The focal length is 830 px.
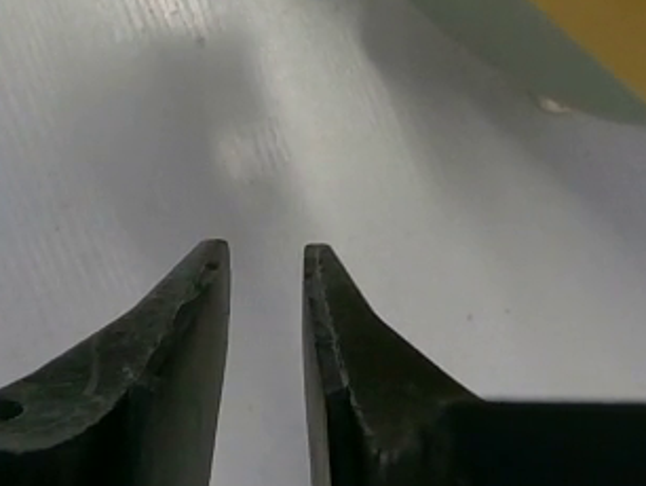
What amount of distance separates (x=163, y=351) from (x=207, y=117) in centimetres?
25.3

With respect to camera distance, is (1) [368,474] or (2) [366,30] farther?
(2) [366,30]

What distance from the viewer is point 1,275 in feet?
1.082

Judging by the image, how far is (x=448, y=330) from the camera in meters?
0.336

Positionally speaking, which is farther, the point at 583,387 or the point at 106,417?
the point at 583,387

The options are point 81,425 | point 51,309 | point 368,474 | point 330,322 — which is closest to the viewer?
point 368,474

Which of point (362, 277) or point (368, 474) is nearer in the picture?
point (368, 474)

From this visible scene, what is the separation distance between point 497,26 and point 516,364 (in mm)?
133

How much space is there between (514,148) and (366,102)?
0.064 metres

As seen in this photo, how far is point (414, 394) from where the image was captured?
0.085m

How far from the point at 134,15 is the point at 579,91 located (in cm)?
18.3

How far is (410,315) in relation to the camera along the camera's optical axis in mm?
336

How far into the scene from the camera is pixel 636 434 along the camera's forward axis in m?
0.035

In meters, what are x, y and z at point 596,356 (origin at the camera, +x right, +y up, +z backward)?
(0.108, -0.044, -0.338)

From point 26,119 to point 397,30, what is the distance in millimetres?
159

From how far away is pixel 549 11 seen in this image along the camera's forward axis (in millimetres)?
239

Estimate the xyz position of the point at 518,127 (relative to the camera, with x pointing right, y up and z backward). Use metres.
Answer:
(0.081, 0.048, -0.344)

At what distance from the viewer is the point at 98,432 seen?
0.225 feet

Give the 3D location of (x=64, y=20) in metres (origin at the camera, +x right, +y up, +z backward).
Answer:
(-0.109, 0.094, -0.339)

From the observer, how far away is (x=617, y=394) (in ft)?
1.105

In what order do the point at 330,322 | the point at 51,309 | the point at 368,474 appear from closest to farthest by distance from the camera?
the point at 368,474 < the point at 330,322 < the point at 51,309

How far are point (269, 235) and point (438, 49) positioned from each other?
4.15 inches

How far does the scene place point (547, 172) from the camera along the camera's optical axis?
342 millimetres
